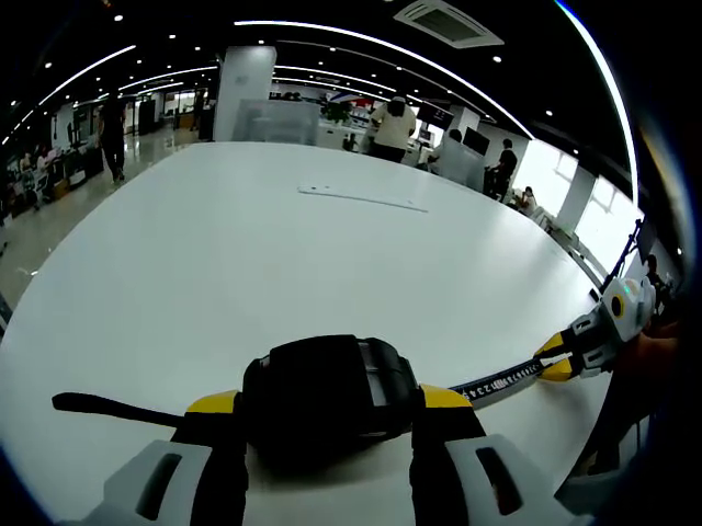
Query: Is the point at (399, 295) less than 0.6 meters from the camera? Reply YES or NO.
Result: YES.
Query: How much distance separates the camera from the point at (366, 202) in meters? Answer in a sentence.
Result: The z-distance from the camera to the point at (366, 202) is 0.45 meters.
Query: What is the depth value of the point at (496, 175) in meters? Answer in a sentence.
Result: The photo places the point at (496, 175) at a depth of 2.72 meters.
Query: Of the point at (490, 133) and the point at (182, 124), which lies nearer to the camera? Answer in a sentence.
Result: Between the point at (490, 133) and the point at (182, 124), the one more in the foreground is the point at (182, 124).
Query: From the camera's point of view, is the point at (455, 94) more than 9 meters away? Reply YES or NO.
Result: NO.
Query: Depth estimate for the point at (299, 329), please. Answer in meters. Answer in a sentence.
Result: From where the picture was taken, the point at (299, 329) is about 0.19 meters away.
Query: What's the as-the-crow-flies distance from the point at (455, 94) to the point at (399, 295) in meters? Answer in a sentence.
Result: The straight-line distance between the point at (455, 94) and the point at (399, 295) is 6.80 meters.
